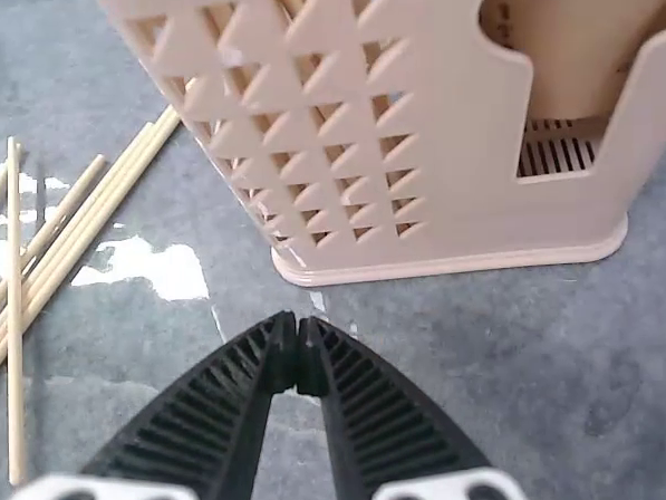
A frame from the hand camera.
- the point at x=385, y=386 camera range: 10.3 cm
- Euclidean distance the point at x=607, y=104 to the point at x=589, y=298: 8.3 cm
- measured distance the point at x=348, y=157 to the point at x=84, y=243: 17.2 cm
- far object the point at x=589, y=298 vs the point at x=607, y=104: the point at x=589, y=298
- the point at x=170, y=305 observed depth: 22.8 cm
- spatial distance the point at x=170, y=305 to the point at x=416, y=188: 13.0 cm
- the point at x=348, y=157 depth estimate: 14.4 cm
